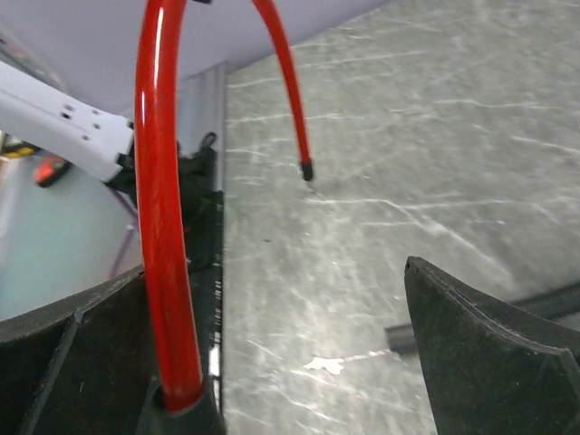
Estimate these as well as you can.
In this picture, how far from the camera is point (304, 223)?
Roughly 482 millimeters

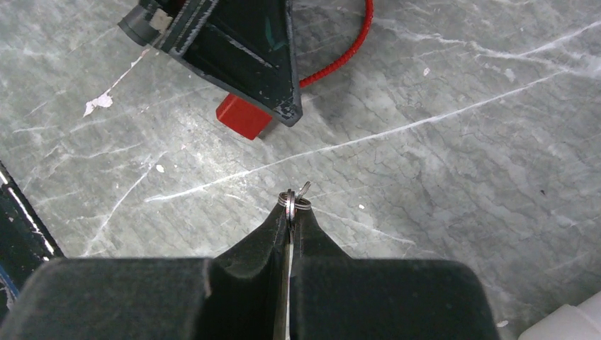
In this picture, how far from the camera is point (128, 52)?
Roughly 263 millimeters

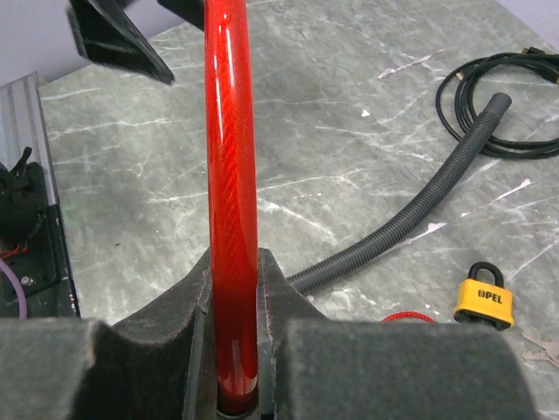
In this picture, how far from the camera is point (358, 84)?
Roughly 543 millimeters

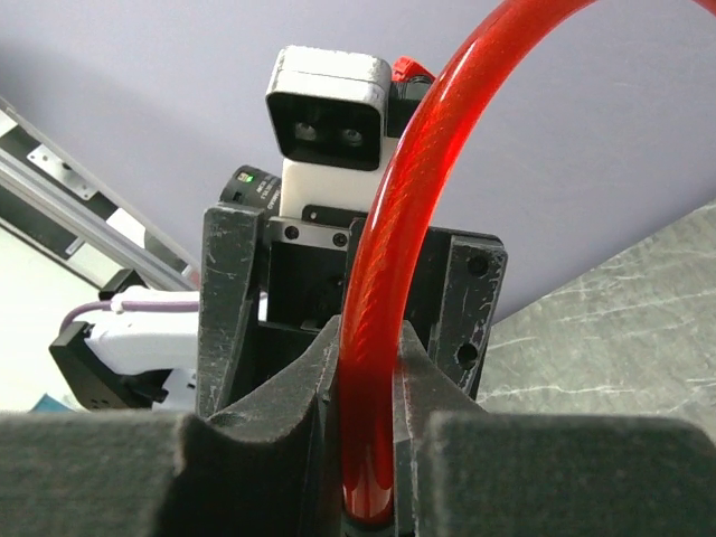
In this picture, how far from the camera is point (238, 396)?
Roughly 178 millimeters

